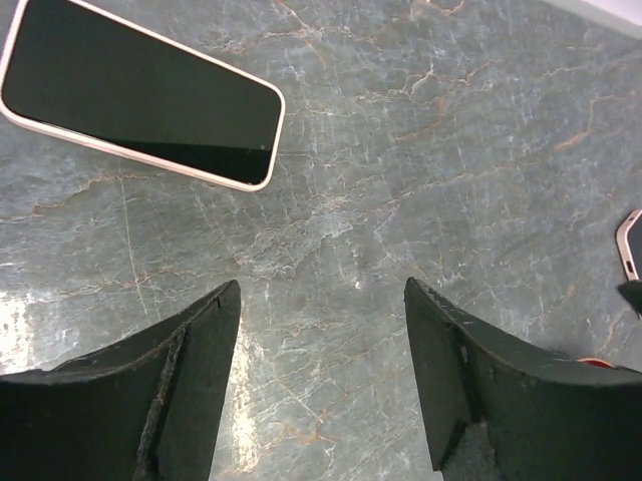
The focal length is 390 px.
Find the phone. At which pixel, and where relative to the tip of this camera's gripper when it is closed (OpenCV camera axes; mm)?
(141, 95), offset (-106, -104, 78)

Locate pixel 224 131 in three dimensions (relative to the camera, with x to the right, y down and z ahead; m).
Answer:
(-0.066, -0.070, 0.250)

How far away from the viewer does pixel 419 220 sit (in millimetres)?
348

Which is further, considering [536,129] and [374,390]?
[536,129]

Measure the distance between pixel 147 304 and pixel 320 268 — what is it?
0.121 meters

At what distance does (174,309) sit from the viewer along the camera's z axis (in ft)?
0.809

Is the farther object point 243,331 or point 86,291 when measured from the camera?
point 243,331

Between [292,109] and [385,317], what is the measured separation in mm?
181

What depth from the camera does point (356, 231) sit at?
315mm

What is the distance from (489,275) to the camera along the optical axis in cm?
39.3

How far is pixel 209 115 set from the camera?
0.246m

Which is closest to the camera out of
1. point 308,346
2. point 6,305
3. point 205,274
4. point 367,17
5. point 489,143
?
point 6,305

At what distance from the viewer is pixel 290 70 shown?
0.286m

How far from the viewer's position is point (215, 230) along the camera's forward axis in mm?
260

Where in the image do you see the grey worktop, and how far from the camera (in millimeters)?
(420, 149), 348 millimeters

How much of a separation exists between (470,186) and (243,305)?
246mm

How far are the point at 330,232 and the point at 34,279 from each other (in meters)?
0.188

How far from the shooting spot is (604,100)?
19.97 inches

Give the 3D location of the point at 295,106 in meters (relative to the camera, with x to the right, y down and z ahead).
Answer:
(-0.023, -0.099, 0.288)
